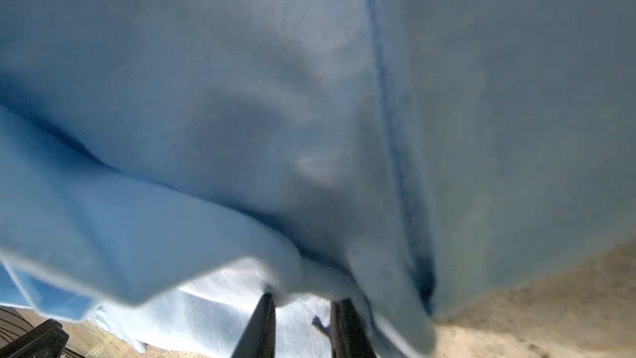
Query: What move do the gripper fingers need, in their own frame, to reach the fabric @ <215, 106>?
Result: 19 mm left, 68 mm up and 1 mm back.
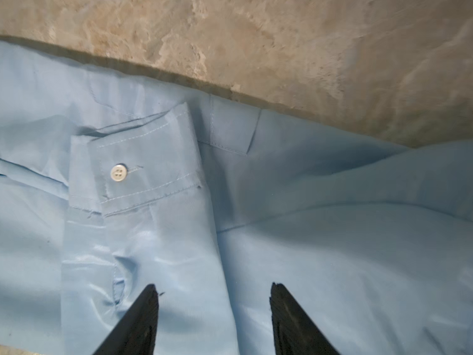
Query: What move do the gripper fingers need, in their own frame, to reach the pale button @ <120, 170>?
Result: 66 mm left, 20 mm up and 79 mm forward.
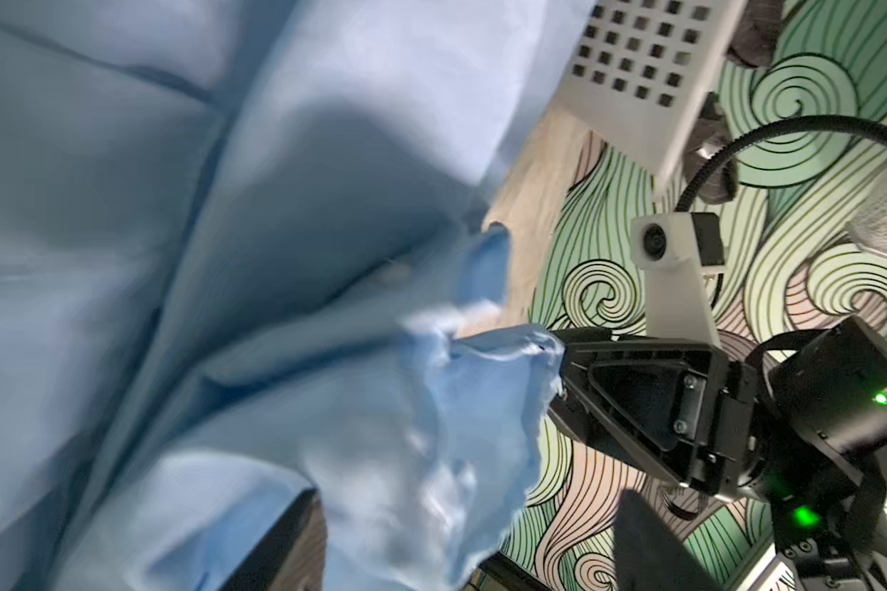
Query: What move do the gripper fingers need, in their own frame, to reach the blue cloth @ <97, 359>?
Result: 77 mm left, 21 mm up and 19 mm forward.
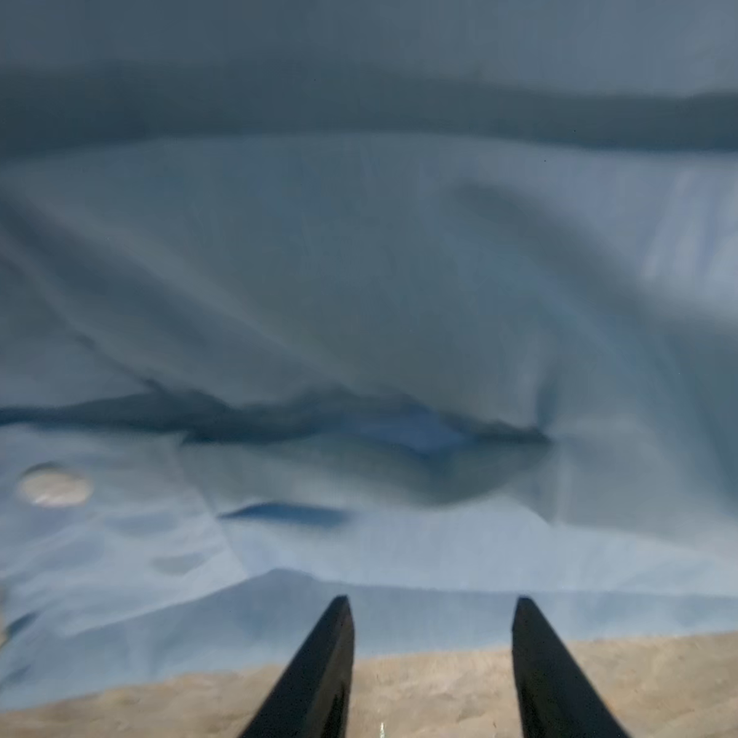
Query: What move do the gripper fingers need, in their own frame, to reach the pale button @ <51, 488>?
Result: 103 mm left, 11 mm up and 29 mm forward.
